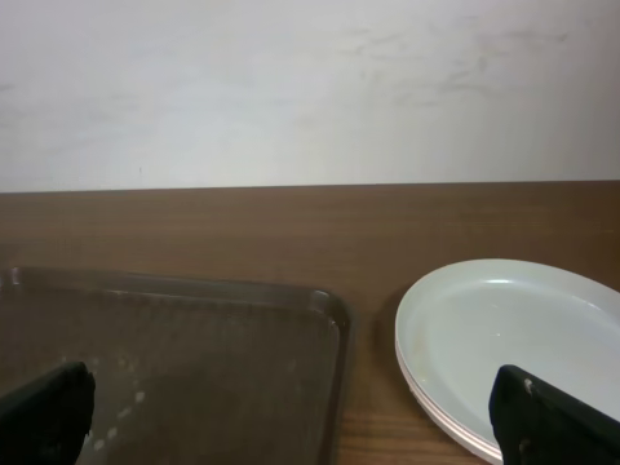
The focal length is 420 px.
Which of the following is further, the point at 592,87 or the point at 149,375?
the point at 592,87

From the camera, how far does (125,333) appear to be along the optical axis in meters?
0.364

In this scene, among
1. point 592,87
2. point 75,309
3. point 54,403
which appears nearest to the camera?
point 54,403

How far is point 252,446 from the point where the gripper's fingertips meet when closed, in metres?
0.200

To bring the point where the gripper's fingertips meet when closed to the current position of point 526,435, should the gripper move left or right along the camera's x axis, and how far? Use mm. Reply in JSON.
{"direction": "right", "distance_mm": 47}

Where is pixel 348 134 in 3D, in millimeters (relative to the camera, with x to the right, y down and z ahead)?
(53, -138, 595)

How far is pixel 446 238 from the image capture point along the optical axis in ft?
1.591

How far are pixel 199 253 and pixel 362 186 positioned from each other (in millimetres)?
267

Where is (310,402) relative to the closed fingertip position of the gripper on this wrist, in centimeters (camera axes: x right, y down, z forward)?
(0.5, 8.4, 19.8)

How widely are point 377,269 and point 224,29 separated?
368mm

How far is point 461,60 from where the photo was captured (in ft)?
1.761

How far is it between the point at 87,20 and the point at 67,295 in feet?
1.241

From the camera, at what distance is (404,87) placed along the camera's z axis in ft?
1.829

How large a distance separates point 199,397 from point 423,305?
18.8 centimetres

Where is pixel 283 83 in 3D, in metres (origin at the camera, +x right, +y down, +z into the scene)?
(-0.036, -0.203, 0.567)

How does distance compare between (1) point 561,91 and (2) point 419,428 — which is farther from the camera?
(1) point 561,91

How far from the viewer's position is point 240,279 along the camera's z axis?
0.431 m

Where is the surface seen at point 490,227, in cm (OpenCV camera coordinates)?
(20.9, -0.5, 49.8)

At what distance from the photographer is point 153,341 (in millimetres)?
352

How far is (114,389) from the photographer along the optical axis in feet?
1.013

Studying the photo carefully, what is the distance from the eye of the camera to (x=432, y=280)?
14.11 inches

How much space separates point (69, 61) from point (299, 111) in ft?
1.102

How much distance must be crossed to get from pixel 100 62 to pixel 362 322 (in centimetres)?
51.0

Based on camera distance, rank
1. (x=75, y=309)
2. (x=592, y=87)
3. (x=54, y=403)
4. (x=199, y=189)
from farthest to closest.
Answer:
(x=199, y=189)
(x=592, y=87)
(x=75, y=309)
(x=54, y=403)

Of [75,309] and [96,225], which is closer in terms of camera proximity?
[75,309]

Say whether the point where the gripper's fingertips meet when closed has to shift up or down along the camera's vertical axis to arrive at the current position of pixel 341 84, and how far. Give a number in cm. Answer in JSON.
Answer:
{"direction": "up", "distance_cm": 23.2}

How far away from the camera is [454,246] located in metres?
0.467
